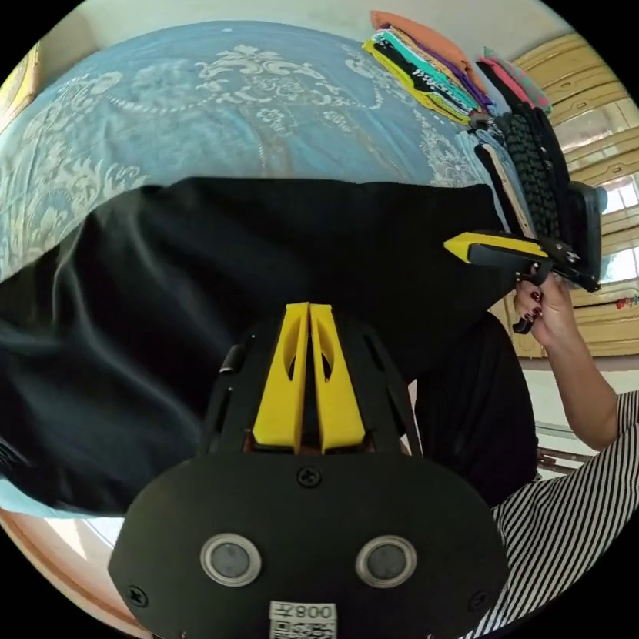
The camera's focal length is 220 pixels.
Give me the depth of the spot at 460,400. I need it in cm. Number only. 35.6
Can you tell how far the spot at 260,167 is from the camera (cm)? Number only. 27.0
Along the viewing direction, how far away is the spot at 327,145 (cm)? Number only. 31.9
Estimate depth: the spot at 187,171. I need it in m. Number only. 0.228
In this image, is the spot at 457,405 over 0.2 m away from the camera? yep
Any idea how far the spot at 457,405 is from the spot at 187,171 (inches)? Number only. 23.8
